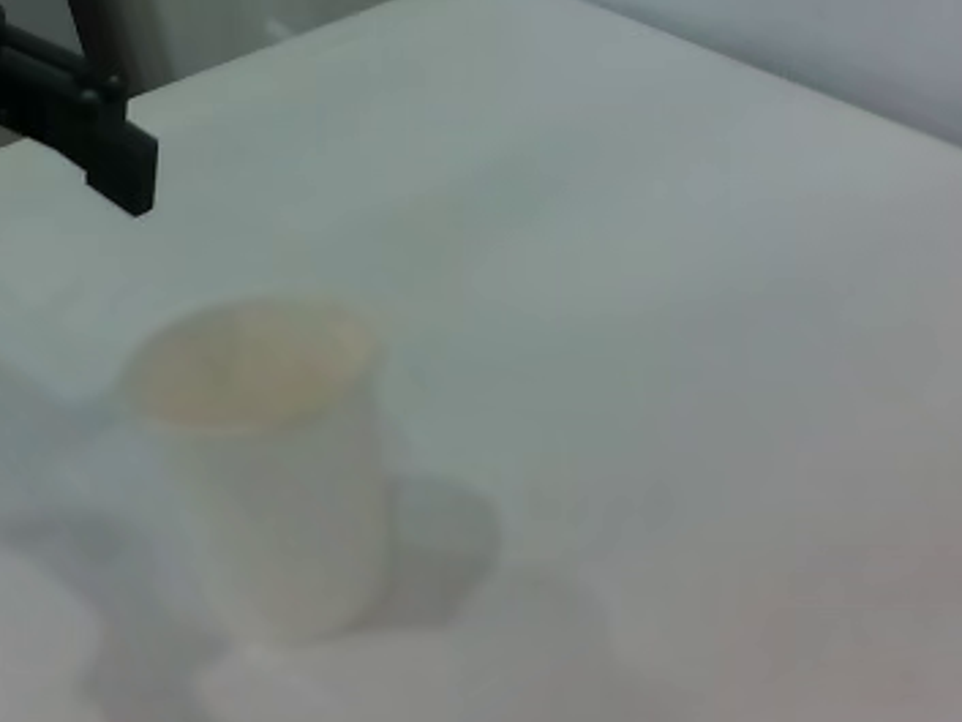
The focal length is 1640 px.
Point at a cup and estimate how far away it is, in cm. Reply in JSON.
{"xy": [260, 453], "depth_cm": 44.0}
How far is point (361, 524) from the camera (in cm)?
46.8
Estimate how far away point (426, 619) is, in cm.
47.7
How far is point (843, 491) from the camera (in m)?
0.49
